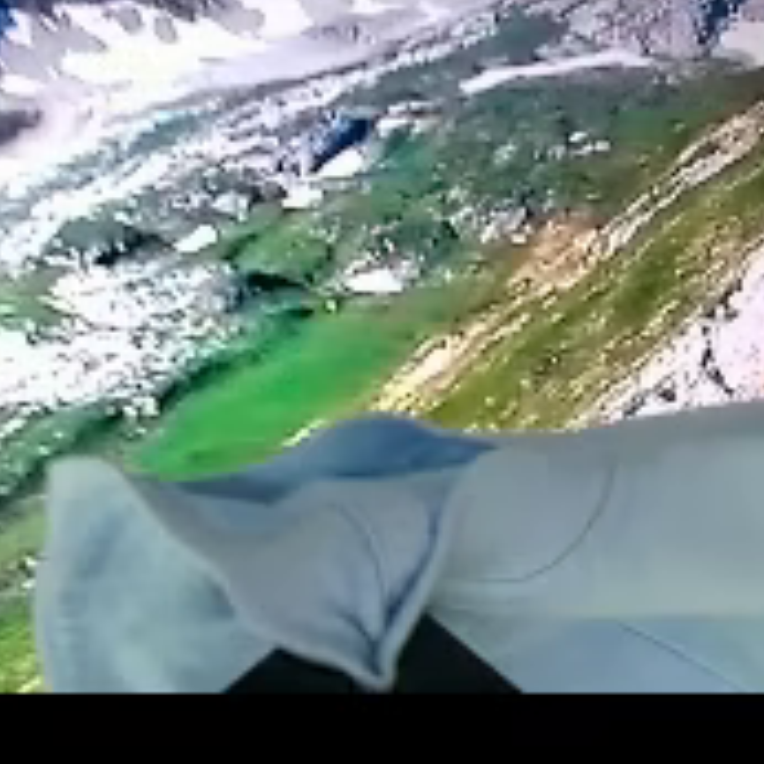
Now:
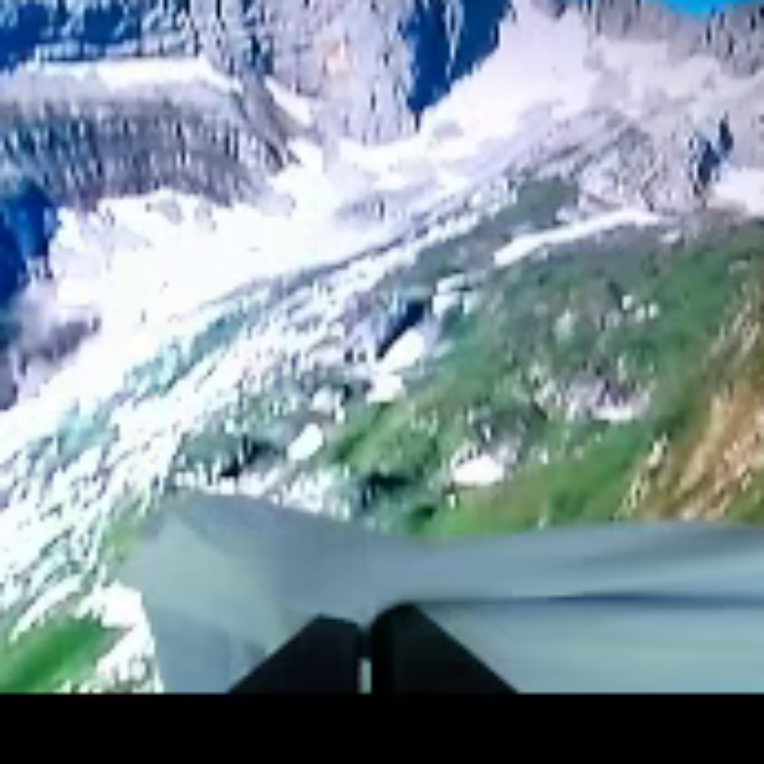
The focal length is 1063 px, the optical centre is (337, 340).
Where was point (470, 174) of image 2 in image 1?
[455, 6]
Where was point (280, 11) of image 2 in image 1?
out of view
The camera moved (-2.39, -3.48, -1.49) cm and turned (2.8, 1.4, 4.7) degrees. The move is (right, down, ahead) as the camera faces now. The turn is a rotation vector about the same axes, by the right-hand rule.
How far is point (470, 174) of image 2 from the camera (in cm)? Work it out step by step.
In image 1: (455, 6)
Lens distortion: small
Without the rotation = (455, 6) rotated by (-2.8, -1.4, -4.7) degrees = (402, 56)
Disparity in y = 56 - 174 = -118 px
Pixels from centre = 56 - 340 = -284 px
Depth = (focal length * move down - pixels from centre * move ahead) / disparity = (1063 * (-3.48) - (-284) * (-1.49)) / (-118) = (-3699.24 - 423.16) / (-118) = -4122.4 / (-118) = 34.9 cm
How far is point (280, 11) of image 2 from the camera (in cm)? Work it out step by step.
In image 1: out of view, so can't triangulate
Estimated depth ≈ 34.6 cm
